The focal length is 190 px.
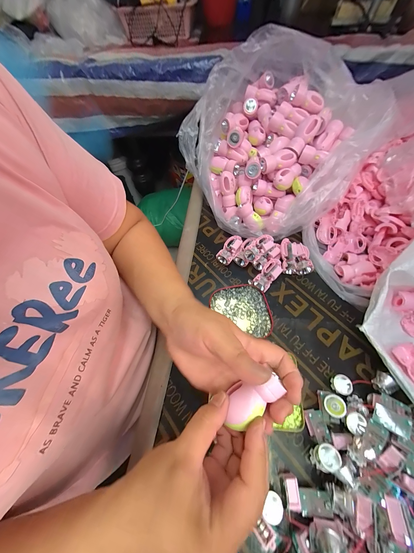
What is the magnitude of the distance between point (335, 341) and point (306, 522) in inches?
8.47

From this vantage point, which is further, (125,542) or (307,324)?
(307,324)

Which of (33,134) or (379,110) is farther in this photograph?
(379,110)

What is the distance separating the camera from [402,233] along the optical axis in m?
0.352

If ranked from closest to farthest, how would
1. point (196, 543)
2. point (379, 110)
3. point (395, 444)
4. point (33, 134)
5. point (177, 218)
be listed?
point (196, 543)
point (33, 134)
point (395, 444)
point (379, 110)
point (177, 218)

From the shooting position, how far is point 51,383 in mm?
167

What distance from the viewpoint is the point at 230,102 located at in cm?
44.3

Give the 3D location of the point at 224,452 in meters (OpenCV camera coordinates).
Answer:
(0.017, 0.171, 0.189)

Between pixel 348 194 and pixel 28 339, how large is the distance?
55.3 cm

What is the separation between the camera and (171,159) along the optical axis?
126.1 centimetres

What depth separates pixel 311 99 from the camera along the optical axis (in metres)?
0.371

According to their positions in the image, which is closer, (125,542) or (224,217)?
(125,542)

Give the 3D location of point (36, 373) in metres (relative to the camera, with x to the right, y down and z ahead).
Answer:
(-0.140, 0.080, 0.160)

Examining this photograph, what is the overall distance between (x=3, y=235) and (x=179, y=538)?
254mm

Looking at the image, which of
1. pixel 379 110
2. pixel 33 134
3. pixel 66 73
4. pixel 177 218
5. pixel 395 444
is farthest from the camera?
pixel 177 218

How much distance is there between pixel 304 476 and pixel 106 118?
1170 mm

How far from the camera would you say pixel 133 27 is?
0.846 metres

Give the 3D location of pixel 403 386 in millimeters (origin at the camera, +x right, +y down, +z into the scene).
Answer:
(252, 142, 250)

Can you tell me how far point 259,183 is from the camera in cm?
39.5

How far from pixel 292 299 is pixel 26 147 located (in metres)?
0.393

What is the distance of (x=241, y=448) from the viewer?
187mm

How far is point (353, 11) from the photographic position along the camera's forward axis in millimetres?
679

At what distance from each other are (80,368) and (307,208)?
1.326 feet
